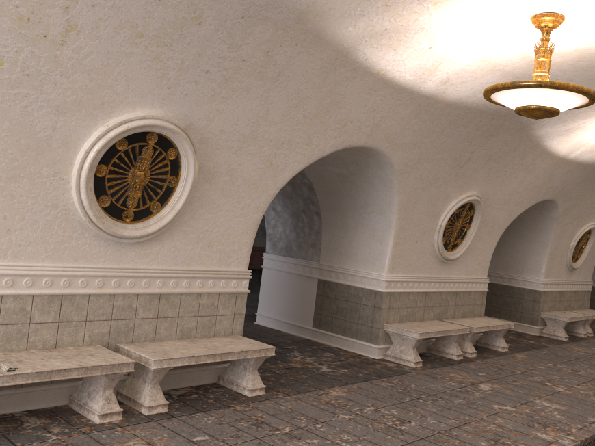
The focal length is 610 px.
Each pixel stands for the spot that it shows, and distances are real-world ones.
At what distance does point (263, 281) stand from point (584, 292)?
9158mm

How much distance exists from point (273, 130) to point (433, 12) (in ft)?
6.40

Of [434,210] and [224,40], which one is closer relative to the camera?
[224,40]

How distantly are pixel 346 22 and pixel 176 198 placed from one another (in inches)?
90.2

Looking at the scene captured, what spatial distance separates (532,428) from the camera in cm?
627

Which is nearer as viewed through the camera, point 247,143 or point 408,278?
point 247,143

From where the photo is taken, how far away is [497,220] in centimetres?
1083

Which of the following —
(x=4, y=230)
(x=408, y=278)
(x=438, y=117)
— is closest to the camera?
(x=4, y=230)

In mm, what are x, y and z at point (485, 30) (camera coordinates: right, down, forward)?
(1866, -1906, 5949)

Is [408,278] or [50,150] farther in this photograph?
[408,278]

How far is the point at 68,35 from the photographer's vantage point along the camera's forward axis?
14.7 feet

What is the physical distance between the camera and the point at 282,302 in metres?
10.2

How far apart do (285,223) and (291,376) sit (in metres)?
3.51

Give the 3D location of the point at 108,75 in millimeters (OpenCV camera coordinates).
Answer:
(-1514, -1181, 4862)

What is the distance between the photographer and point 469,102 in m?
7.55

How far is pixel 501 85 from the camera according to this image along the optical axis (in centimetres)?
537

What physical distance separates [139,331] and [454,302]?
6153 millimetres

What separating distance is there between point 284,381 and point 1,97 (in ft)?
13.9

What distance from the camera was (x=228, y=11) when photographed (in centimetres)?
490

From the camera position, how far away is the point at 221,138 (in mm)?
5951

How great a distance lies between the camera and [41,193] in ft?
16.4

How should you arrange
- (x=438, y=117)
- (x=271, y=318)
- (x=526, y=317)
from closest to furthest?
(x=438, y=117) < (x=271, y=318) < (x=526, y=317)

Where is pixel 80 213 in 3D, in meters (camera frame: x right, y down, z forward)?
(-1.87, -0.08, 5.26)
